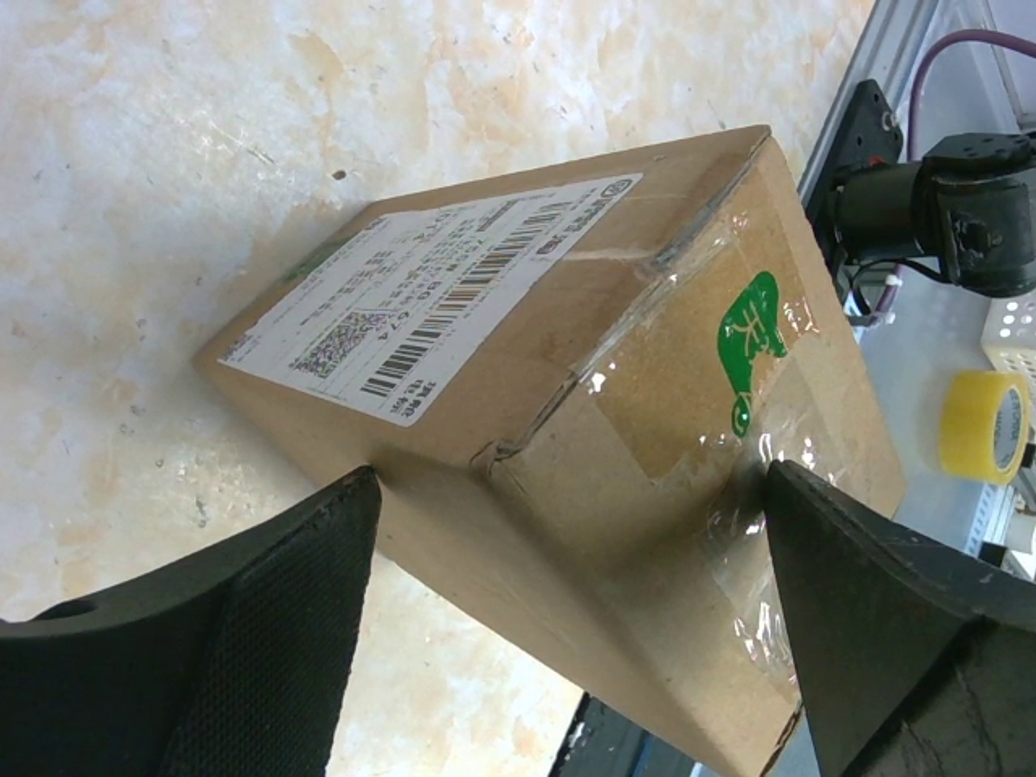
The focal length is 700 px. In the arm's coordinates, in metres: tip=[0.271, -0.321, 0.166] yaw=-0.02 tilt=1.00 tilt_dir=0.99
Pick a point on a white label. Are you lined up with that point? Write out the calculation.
White label: pixel (374, 331)
Spot straight below the gripper: (574, 479)
Offset right in the picture ≈ -0.026 m
Offset up in the picture ≈ 0.032 m
Picture right, in the arm's axes = (cos(yaw), sin(yaw)) = (cos(-0.02), sin(-0.02)) = (1.000, -0.020)
Picture up, in the arm's axes = (-sin(yaw), cos(yaw)) = (0.020, 1.000)
Move = offset right × picture right + offset up × picture up = -0.026 × (1.000, -0.020) + 0.032 × (0.020, 1.000) = (-0.025, 0.033) m
New position = tip + move = (0.271, -0.321) + (-0.025, 0.033) = (0.246, -0.288) m
Length of the move = √((-0.025)² + 0.033²) = 0.041 m
Lined up (within 0.02 m)? 0.041 ≥ 0.02, so no
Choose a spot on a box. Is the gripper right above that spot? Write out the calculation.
Box: pixel (560, 340)
Spot straight below the gripper: (574, 479)
Offset right in the picture ≈ -0.021 m
Offset up in the picture ≈ 0.030 m
Picture right, in the arm's axes = (cos(yaw), sin(yaw)) = (cos(-0.02), sin(-0.02)) = (1.000, -0.020)
Picture up, in the arm's axes = (-sin(yaw), cos(yaw)) = (0.020, 1.000)
Move = offset right × picture right + offset up × picture up = -0.021 × (1.000, -0.020) + 0.030 × (0.020, 1.000) = (-0.020, 0.030) m
New position = tip + move = (0.271, -0.321) + (-0.020, 0.030) = (0.251, -0.291) m
Length of the move = √((-0.020)² + 0.030²) = 0.036 m
Lined up (within 0.02 m)? 0.036 ≥ 0.02, so no
